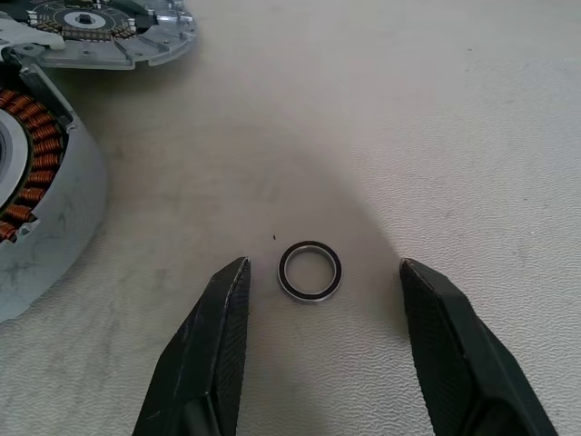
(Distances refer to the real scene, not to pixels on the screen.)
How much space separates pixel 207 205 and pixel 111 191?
33mm

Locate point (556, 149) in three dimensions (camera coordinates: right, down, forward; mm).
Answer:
(104, -26, 136)

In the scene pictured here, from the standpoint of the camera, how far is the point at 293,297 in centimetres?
10.1

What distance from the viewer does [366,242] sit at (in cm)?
11.3

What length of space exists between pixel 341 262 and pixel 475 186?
2.27 inches

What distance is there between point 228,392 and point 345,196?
73 millimetres

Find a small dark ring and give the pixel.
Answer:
[310, 270]

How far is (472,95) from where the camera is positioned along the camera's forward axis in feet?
0.496

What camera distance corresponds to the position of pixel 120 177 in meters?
0.122

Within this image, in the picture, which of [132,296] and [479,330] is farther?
[132,296]

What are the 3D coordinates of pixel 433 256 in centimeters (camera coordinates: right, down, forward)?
(4.6, 1.2, 11.0)

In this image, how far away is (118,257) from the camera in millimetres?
106

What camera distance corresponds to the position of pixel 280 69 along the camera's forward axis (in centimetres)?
15.6

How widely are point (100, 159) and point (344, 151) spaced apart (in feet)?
0.268

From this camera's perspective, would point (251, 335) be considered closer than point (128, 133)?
Yes

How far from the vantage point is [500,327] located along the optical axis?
99mm

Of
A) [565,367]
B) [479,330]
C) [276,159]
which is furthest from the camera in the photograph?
[276,159]

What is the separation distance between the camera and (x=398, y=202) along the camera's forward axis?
12.1cm
